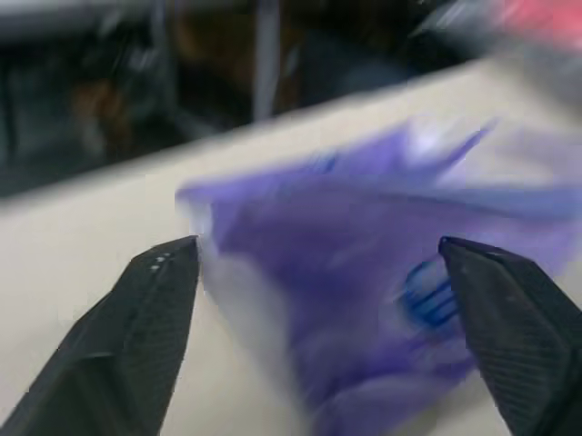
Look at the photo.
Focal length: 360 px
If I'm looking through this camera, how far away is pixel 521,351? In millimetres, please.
67 millimetres
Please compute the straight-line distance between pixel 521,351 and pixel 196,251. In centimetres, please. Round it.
8 centimetres
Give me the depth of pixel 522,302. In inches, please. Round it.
3 inches
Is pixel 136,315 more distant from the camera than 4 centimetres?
yes
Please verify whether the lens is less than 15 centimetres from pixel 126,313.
yes
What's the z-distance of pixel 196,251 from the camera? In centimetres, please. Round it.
10 centimetres
